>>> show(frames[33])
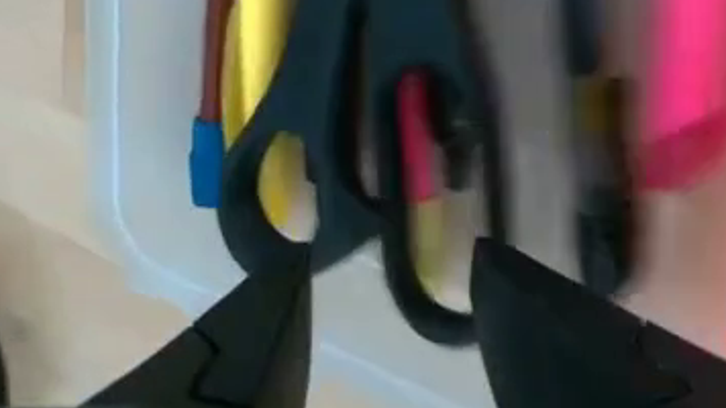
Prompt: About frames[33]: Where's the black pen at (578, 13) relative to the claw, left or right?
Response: Right

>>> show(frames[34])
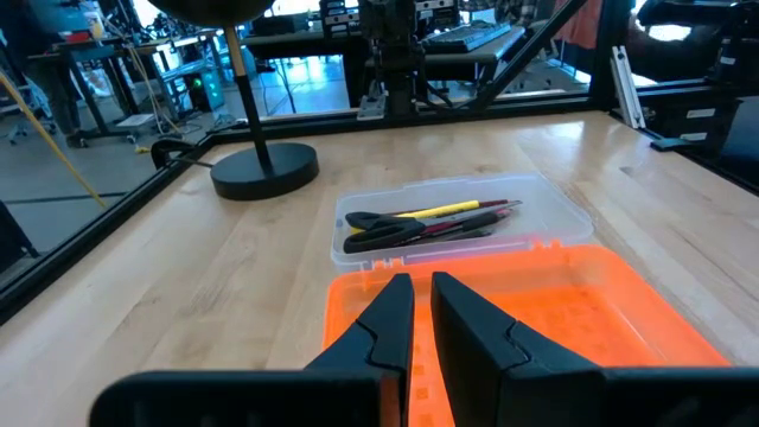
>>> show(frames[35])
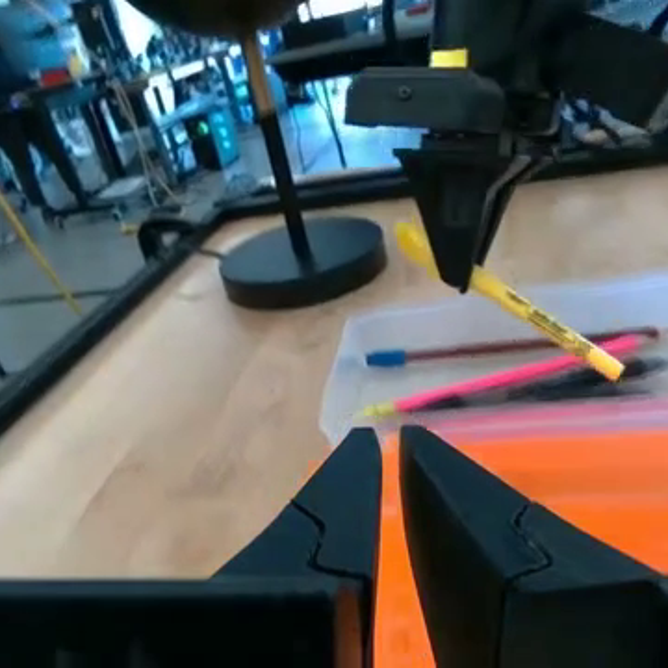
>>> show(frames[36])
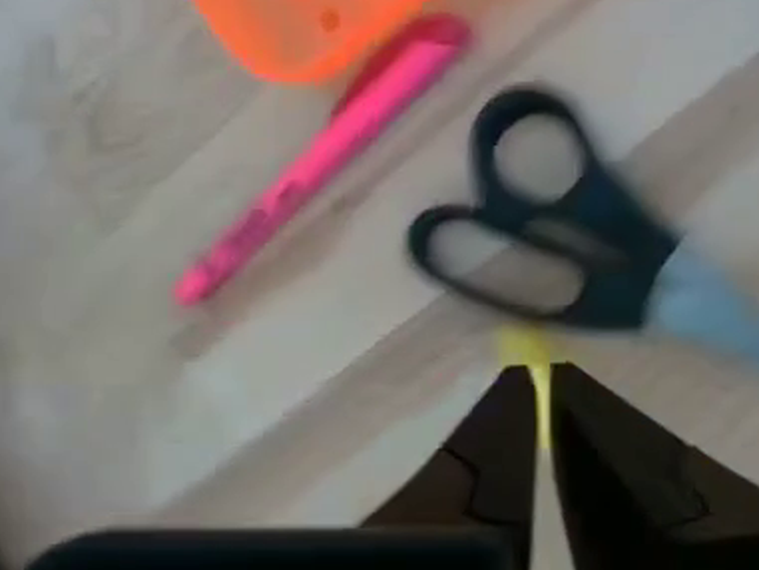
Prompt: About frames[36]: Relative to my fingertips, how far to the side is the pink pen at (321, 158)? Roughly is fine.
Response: Left by 0.06 m

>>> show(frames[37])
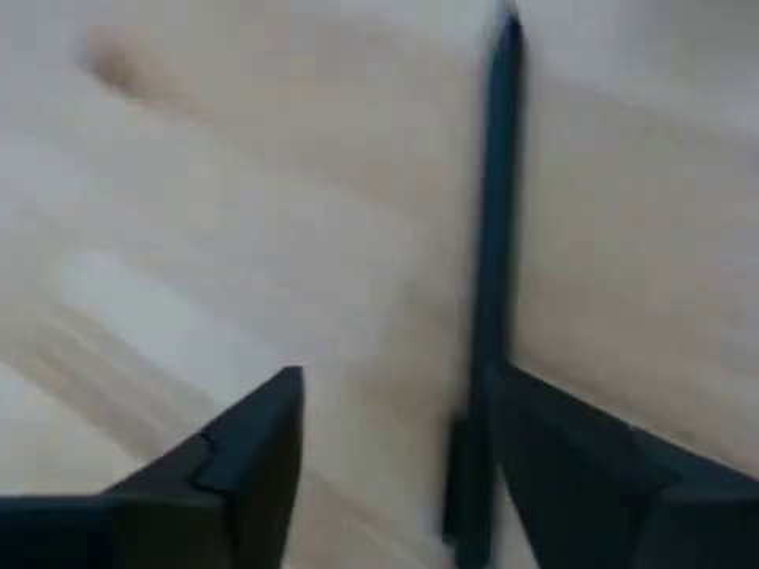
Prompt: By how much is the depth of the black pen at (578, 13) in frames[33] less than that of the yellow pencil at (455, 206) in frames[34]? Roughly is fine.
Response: 0.29 m

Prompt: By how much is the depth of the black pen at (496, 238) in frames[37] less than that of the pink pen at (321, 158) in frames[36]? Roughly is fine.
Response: 0.10 m

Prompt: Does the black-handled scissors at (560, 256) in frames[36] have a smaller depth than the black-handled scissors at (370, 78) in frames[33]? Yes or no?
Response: No

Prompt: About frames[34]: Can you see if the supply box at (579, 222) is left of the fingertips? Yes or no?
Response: No

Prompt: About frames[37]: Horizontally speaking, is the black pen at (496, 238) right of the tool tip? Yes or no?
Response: Yes

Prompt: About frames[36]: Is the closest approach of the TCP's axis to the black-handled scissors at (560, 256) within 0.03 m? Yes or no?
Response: Yes

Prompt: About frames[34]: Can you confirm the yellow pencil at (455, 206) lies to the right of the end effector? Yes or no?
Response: Yes

